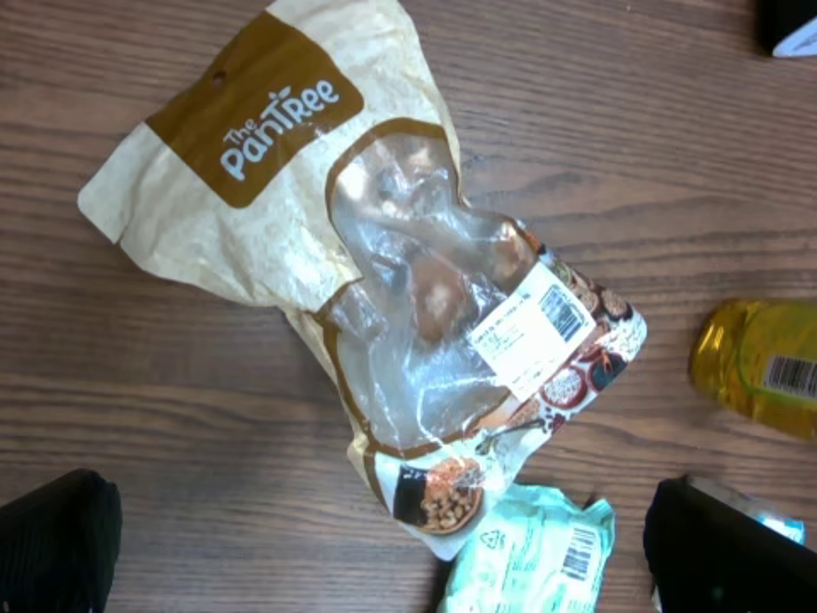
Q1. Using top-left origin pixel coordinates, which of the mint-green pack or the yellow bottle at 809,365 has the maximum vertical coordinate?
1: the yellow bottle
2: the mint-green pack
A1. 2: the mint-green pack

Q2. Along the image's horizontal, which way should someone push the mint-green pack to move it toward the yellow bottle at 809,365, left or right?
1: left
2: right
A2. 2: right

Q3. Moving from the mint-green pack to the yellow bottle at 809,365, does the horizontal pixel coordinate increase?
1: no
2: yes
A3. 2: yes

Q4. If fog creeps into the image from the top edge, which of the mint-green pack or the yellow bottle at 809,365 is swallowed first?
1: the mint-green pack
2: the yellow bottle
A4. 2: the yellow bottle

